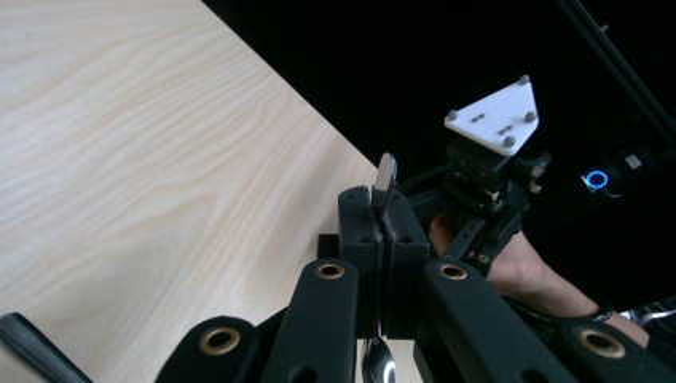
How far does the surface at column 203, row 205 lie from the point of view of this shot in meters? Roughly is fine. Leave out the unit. 0.23
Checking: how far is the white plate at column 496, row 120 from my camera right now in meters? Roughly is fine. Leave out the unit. 0.24
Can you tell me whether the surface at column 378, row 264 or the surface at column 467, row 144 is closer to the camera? surface at column 378, row 264
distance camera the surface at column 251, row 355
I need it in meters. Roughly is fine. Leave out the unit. 0.05
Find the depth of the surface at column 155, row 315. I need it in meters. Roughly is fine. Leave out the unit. 0.18
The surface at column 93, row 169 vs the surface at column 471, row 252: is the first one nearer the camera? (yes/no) Yes
